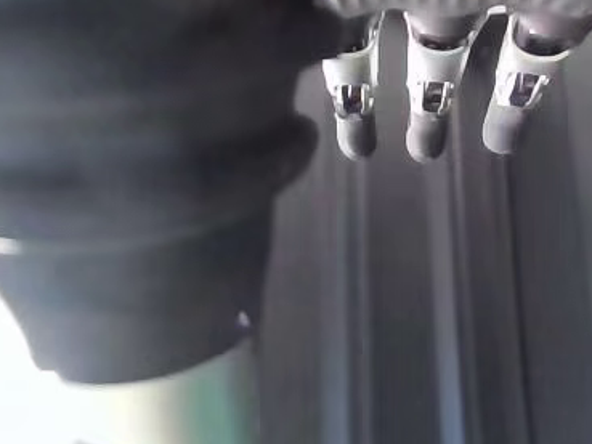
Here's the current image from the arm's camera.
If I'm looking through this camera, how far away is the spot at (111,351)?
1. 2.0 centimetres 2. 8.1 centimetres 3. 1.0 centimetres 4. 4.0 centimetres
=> 2
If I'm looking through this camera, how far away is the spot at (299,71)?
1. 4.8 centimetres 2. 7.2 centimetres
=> 2
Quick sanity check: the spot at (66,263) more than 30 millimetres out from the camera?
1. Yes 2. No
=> 1
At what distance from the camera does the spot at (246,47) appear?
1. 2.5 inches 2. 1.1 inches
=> 1
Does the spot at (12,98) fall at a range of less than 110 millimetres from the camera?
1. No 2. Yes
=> 2
